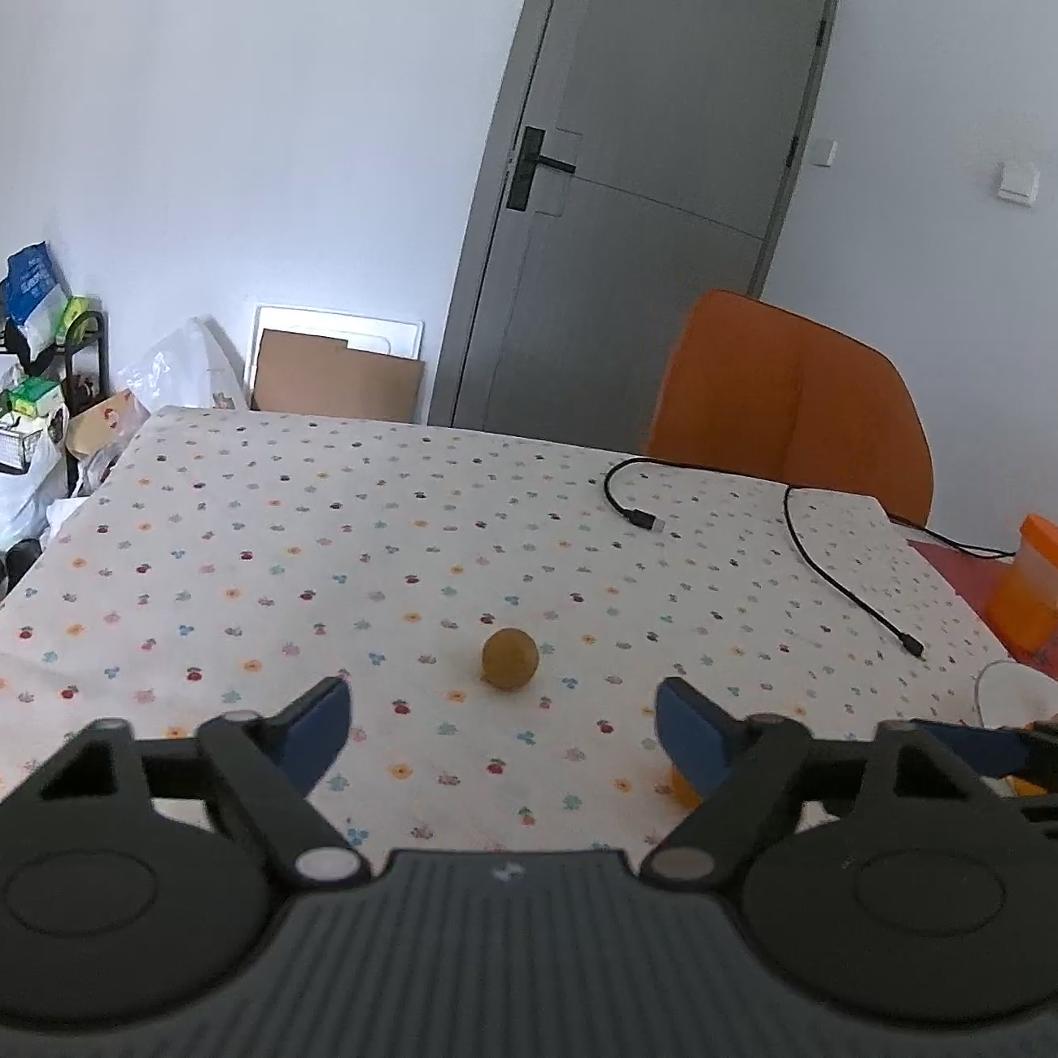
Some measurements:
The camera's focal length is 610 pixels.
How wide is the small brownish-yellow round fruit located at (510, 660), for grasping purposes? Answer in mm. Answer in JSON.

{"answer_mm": 25}

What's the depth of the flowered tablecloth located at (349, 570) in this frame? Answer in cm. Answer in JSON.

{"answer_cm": 30.0}

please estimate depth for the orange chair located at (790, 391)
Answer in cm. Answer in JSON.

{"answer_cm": 71.6}

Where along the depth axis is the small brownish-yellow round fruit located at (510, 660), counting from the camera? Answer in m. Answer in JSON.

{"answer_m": 0.252}

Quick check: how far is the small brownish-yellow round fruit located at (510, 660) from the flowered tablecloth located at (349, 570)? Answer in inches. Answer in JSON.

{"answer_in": 4.0}

